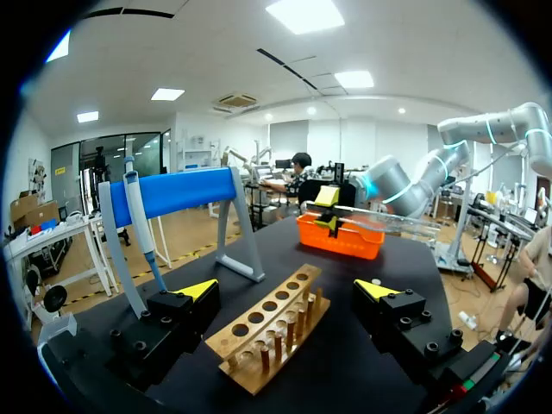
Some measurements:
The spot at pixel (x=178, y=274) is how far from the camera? Approx. 419 mm
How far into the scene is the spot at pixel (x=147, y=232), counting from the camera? Approx. 205 mm
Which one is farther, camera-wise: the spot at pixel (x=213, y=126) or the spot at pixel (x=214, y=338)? The spot at pixel (x=213, y=126)
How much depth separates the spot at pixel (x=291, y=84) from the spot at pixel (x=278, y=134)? Approx. 3053 mm
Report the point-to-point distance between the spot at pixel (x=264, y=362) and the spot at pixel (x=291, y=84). Approx. 3822 mm
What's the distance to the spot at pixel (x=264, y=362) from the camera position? Approx. 180 mm
